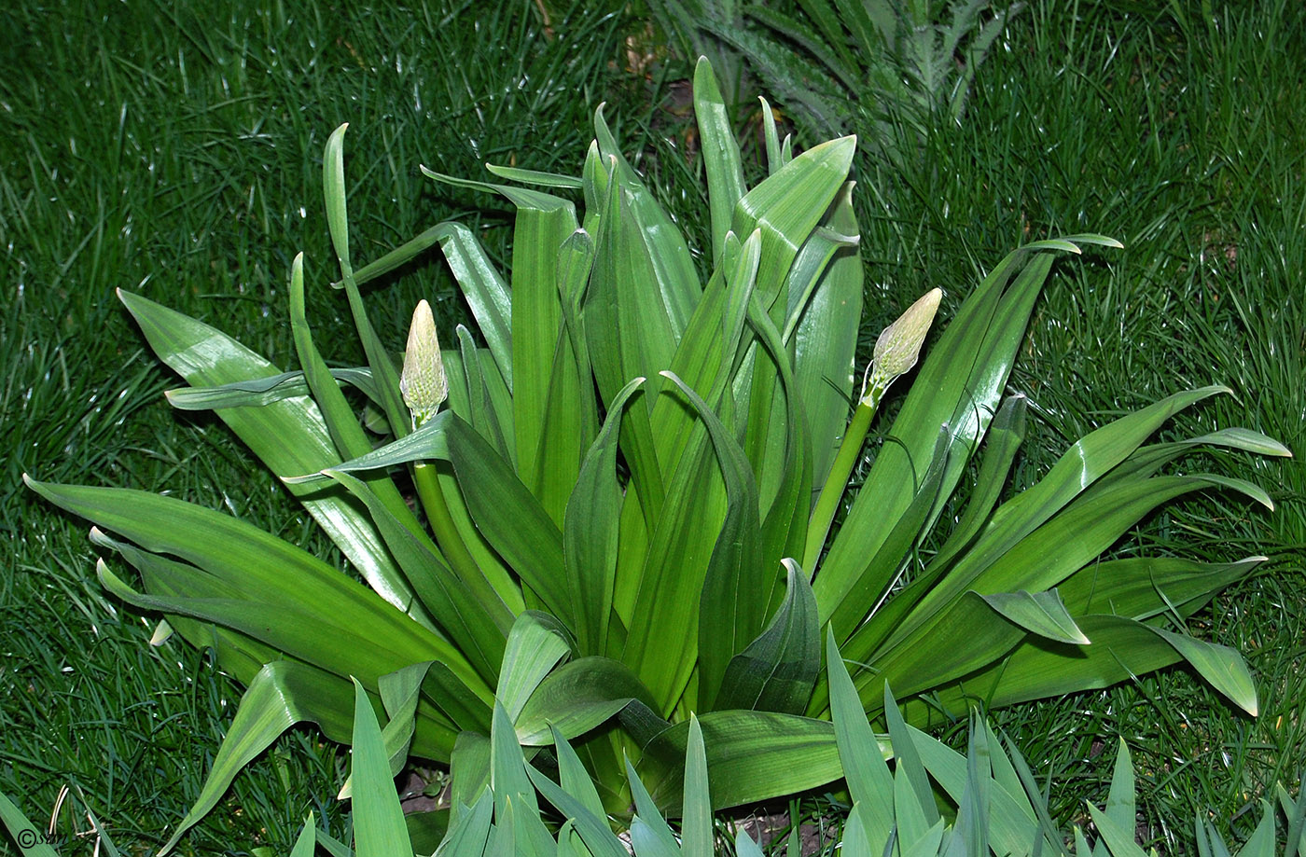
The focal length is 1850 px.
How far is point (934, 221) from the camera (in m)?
1.679
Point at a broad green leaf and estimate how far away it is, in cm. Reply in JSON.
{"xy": [258, 569], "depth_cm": 126.8}
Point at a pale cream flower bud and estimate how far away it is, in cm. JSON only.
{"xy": [423, 367], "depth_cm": 117.1}
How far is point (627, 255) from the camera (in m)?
1.280
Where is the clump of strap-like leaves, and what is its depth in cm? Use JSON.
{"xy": [659, 492], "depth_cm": 130.5}
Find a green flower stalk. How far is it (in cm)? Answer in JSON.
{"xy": [423, 407], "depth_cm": 120.4}
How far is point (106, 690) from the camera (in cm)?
140.7
